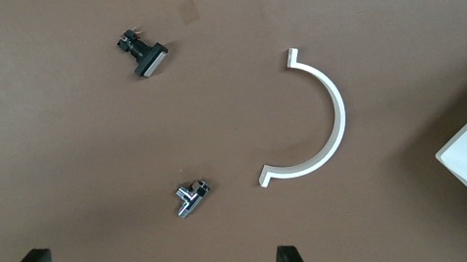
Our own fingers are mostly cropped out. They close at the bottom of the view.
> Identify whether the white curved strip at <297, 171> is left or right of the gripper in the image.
Right
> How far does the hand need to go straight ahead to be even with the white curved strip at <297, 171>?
Around 36.4 cm
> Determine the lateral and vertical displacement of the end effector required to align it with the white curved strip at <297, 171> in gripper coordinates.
Right by 15.9 cm, down by 5.2 cm
